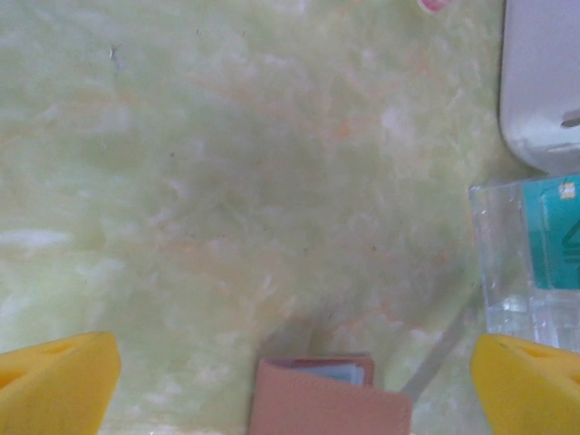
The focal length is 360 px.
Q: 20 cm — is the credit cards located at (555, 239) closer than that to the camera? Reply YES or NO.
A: NO
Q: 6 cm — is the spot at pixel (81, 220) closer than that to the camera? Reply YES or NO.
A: NO
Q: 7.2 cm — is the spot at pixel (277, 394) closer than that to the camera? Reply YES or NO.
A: NO
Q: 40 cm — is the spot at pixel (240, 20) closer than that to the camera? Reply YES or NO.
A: YES
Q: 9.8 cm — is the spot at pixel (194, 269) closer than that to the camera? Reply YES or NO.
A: NO
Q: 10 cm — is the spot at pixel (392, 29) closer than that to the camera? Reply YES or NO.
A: NO
